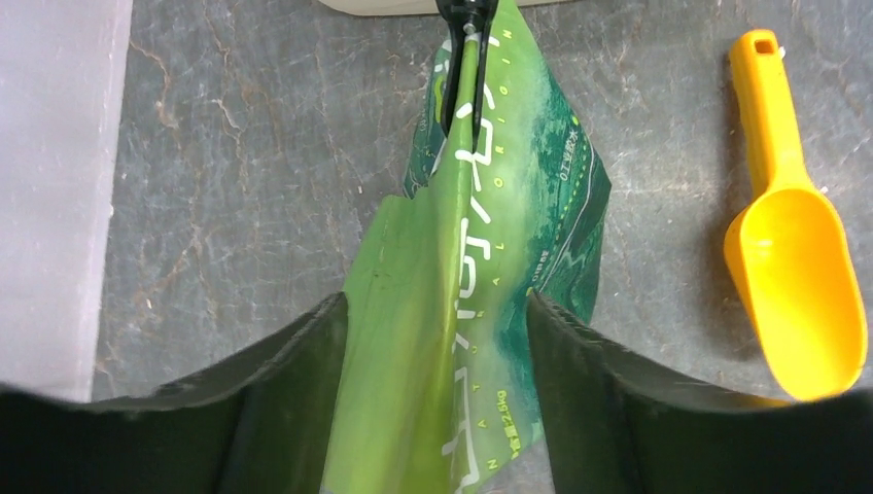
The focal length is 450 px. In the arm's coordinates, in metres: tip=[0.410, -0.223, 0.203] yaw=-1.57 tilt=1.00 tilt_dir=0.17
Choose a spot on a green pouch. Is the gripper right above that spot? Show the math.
Green pouch: pixel (489, 237)
Going straight down, the gripper lands at: (438, 303)
Gap right in the image ≈ 0.015 m
Gap up in the image ≈ 0.023 m
Image right, in the arm's axes = (cos(yaw), sin(yaw)) = (cos(-1.57), sin(-1.57)) = (0.001, -1.000)
Image up, in the arm's axes = (-sin(yaw), cos(yaw)) = (1.000, 0.001)
Move = gap right · image right + gap up · image up = 0.015 · (0.001, -1.000) + 0.023 · (1.000, 0.001) = (0.023, -0.015) m
Goal = tip + move = (0.410, -0.223) + (0.023, -0.015) = (0.433, -0.238) m
Distance to move = √(0.023² + (-0.015)²) = 0.027 m
Lined up (within 0.02 m)? 0.027 ≥ 0.02, so no
